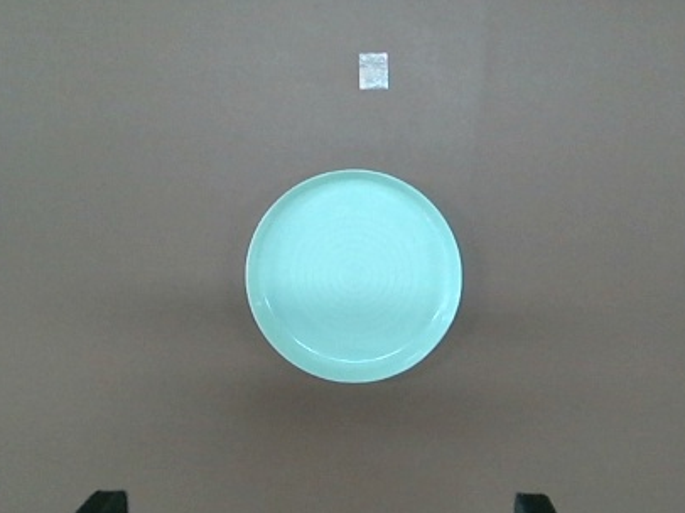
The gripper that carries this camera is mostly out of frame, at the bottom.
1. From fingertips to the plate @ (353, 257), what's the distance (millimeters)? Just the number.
414
